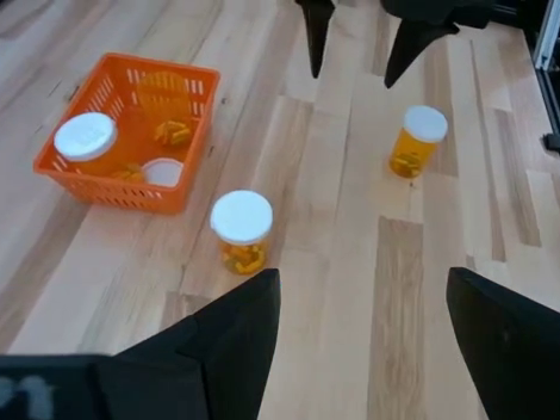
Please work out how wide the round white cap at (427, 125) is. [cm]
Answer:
Approx. 4.4 centimetres.
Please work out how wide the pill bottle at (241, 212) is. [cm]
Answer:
Approx. 3.8 centimetres.
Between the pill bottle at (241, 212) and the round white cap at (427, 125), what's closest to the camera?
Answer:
The pill bottle.
